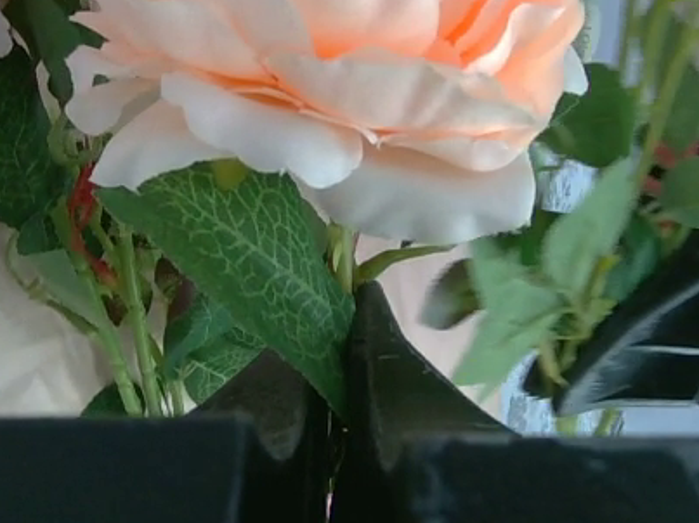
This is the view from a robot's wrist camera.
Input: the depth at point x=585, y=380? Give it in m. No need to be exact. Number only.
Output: 0.23
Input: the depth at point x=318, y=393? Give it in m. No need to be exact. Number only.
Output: 0.09
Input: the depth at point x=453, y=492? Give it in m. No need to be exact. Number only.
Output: 0.03
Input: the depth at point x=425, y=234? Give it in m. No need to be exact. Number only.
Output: 0.09
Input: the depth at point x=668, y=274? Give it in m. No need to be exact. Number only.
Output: 0.24
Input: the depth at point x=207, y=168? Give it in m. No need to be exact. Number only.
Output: 0.09
